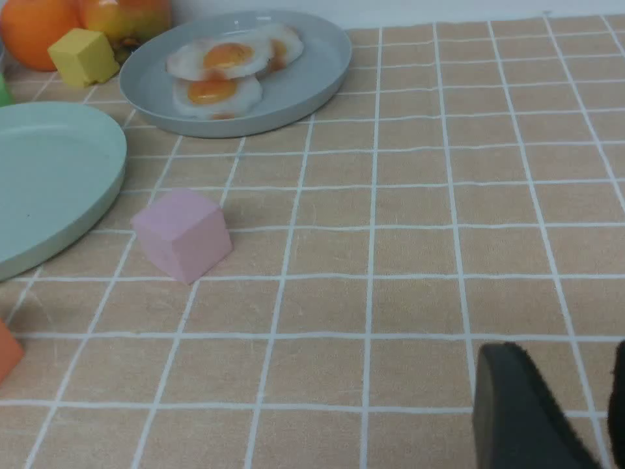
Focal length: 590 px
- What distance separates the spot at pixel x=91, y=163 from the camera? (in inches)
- Its depth is about 16.4 inches.
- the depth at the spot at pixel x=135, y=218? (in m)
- It's roughly 0.321 metres from the lens.
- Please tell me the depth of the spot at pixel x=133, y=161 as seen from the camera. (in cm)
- Maybe 42.6 centimetres.
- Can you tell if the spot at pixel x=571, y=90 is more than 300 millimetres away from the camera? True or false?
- true
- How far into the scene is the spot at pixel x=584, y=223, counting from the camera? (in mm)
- 327 millimetres or so.
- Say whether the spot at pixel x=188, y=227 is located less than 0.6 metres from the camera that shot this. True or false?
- true
